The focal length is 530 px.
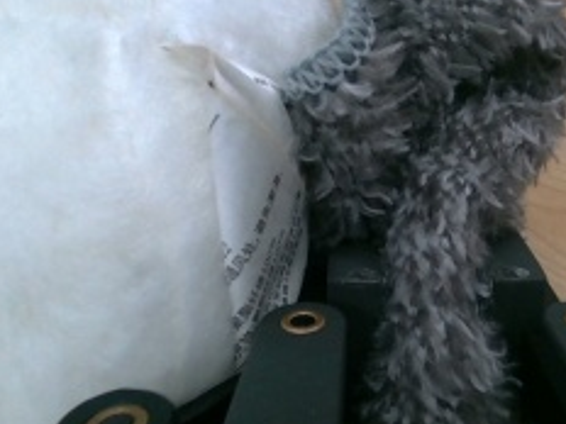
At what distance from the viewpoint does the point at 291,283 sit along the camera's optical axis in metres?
0.086

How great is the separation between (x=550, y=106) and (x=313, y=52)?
0.040m

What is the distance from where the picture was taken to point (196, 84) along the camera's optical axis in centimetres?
7.9

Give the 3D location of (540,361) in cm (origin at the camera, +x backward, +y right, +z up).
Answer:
(-6.8, 3.5, -2.1)

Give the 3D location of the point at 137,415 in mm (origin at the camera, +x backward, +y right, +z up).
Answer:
(-61, -15, -22)

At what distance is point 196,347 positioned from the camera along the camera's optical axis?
76 millimetres

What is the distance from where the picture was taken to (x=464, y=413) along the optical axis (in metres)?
0.069

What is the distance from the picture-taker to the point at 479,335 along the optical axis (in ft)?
0.234

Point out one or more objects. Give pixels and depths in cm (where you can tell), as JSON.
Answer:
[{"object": "grey fuzzy cloth", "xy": [440, 120], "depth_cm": 8.1}, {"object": "white fur", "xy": [10, 218]}, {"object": "sewn-in white label", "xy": [257, 193], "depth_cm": 7.8}]

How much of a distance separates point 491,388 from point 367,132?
0.041 m

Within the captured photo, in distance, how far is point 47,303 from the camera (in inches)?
3.04

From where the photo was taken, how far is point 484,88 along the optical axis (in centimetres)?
8.1

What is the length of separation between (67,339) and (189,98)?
0.037 meters

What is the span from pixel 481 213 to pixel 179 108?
0.047 meters

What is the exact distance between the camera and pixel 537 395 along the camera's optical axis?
0.229 feet
